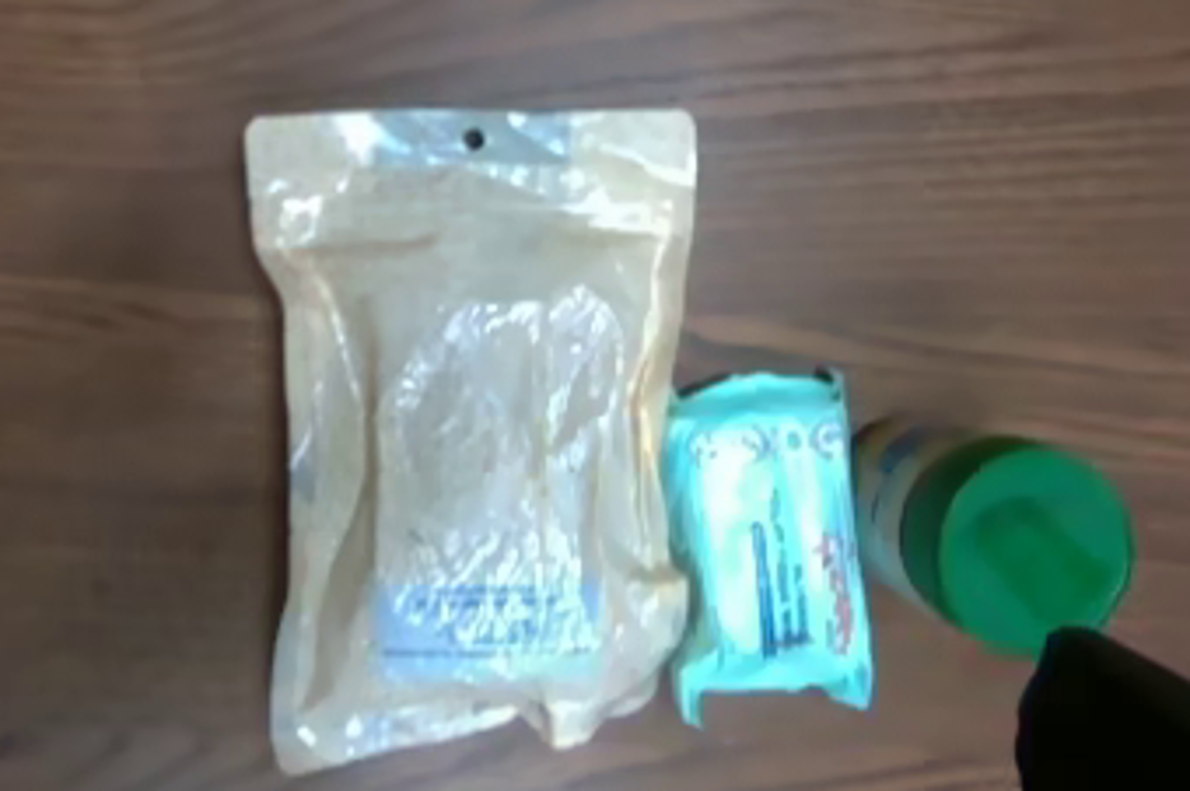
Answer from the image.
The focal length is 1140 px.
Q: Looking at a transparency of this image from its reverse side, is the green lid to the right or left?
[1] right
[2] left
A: 2
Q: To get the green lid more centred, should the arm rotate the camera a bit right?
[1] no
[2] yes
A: 2
